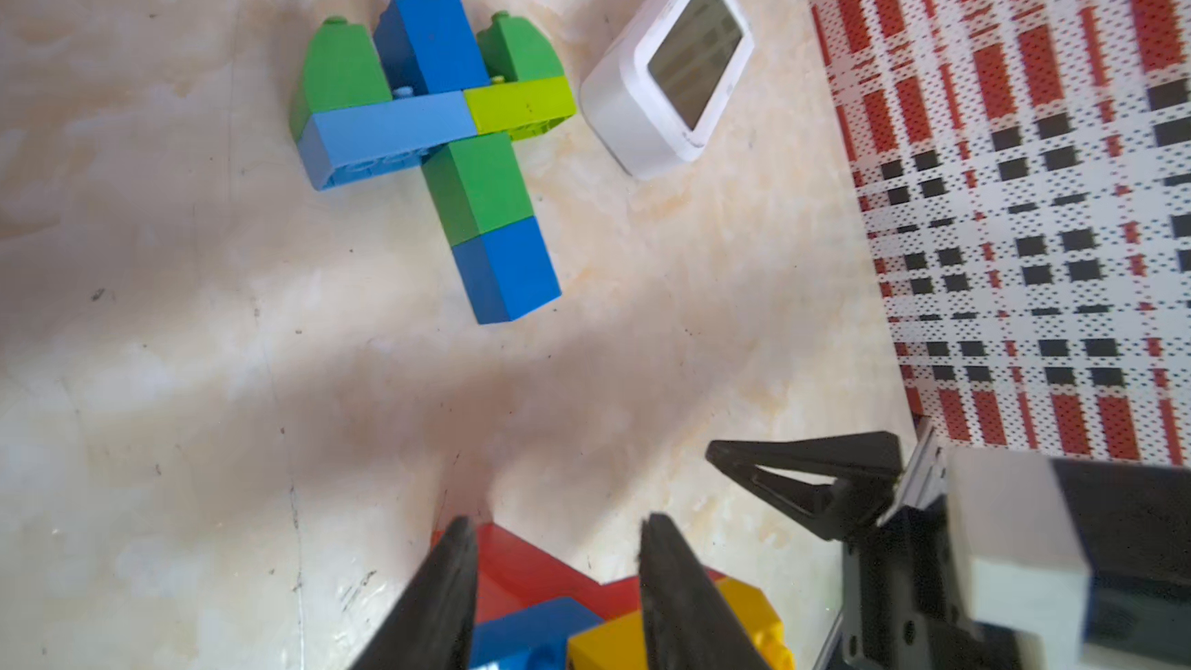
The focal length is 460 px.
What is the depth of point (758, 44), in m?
0.44
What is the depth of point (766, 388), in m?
0.38
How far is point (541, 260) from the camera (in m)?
0.22
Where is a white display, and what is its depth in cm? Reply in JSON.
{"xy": [657, 88], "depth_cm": 26.2}
